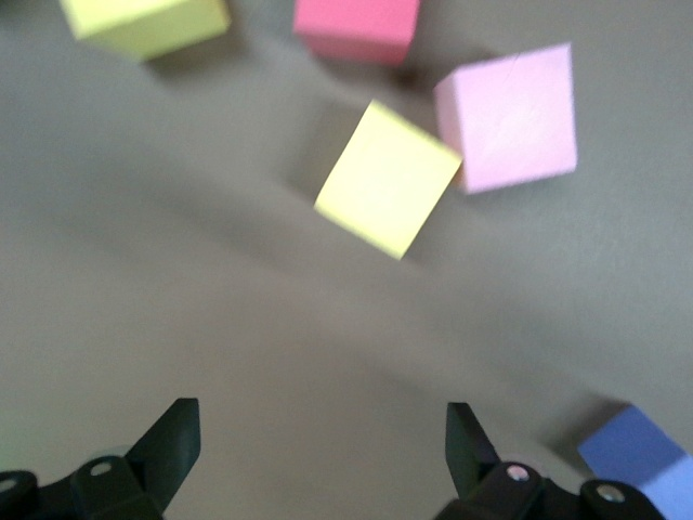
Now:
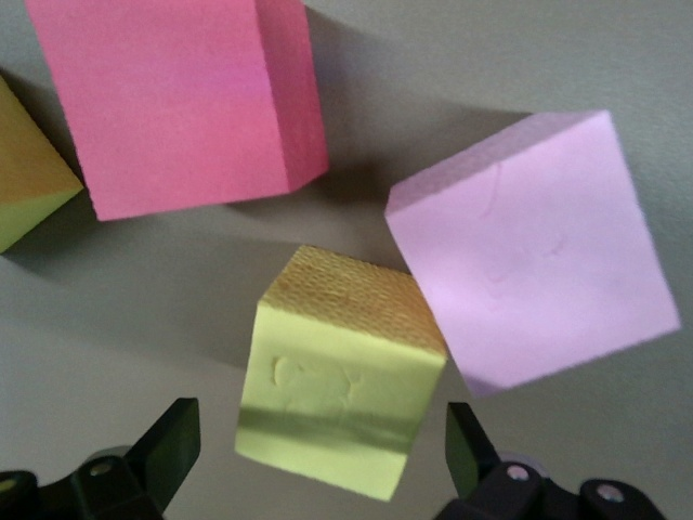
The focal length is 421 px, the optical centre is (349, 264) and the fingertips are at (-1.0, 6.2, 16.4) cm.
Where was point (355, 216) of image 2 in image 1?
[408, 99]
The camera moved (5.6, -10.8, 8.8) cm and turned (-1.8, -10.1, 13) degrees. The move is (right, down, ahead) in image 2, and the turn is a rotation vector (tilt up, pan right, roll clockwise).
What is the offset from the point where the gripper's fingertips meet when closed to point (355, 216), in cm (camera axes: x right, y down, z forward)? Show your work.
In image 1: (408, 99)
Lens distortion: small
With the camera's turn undone = (408, 99) rotated by (1.8, 10.1, -13) degrees = (444, 60)
Parallax in y = 60 − 216 = -156 px
Pixels from centre = 60 − 264 = -204 px
Depth = (focal length × move down − pixels from centre × move ahead) ÷ parallax = (421 × (-10.8) − (-204) × 8.8) ÷ (-156) = (-4546.8 − (-1795.2)) ÷ (-156) = -2751.6 ÷ (-156) = 17.6 cm
Right of the camera = (x − centre x) × depth ÷ focal length = (355 − 349) × 17.6 ÷ 421 = 0.3 cm
Down from the camera = (y − centre y) × depth ÷ focal length = (216 − 264) × 17.6 ÷ 421 = -2.0 cm
Offset = (right, down, depth) − fingertips = (0.3, -2.0, 17.6) − (-1.0, 6.2, 16.4) = (1.3, -8.2, 1.2) cm
Between the fingers? no
